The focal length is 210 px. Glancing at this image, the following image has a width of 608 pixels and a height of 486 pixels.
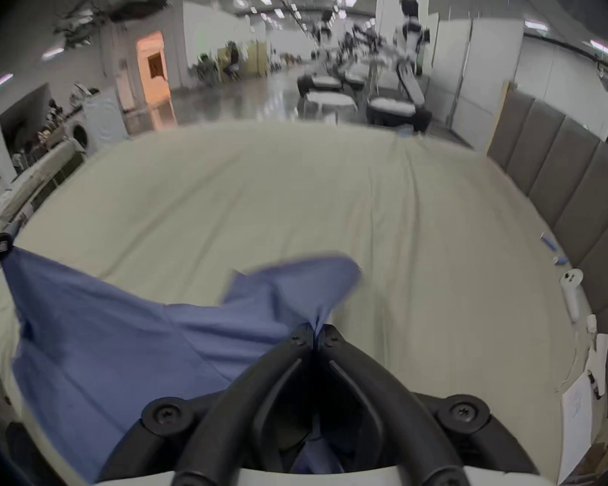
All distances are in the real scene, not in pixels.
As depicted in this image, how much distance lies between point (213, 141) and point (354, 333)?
2.211 ft

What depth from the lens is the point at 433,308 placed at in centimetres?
24.4

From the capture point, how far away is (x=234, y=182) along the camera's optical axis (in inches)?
16.90

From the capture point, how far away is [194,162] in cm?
50.6

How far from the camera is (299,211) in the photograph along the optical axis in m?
0.367

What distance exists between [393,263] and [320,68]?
379.9 centimetres

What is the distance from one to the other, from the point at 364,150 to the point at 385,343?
52.1cm

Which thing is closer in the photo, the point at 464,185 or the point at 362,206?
the point at 362,206

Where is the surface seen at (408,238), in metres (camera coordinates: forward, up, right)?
(0.327, 0.007, 0.175)

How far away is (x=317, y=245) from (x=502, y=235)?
1.370ft

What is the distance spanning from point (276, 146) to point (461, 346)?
2.000 ft

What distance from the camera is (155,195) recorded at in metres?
0.406

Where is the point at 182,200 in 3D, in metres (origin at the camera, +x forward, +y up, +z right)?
(0.390, 0.086, -0.253)

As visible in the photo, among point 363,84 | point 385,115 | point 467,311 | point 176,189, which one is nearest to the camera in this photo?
point 467,311

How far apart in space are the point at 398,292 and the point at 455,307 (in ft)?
0.304

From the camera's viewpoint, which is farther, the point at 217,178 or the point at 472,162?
the point at 472,162

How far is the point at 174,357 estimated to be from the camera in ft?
0.544

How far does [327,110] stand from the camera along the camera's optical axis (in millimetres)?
1096

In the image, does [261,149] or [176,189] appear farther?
[261,149]

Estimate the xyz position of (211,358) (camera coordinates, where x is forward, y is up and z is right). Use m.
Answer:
(0.169, -0.108, -0.087)

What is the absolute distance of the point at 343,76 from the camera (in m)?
3.406

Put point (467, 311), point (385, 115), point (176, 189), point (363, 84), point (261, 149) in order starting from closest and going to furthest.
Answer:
point (467, 311)
point (176, 189)
point (261, 149)
point (385, 115)
point (363, 84)

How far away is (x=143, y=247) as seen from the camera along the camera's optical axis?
1.005 ft
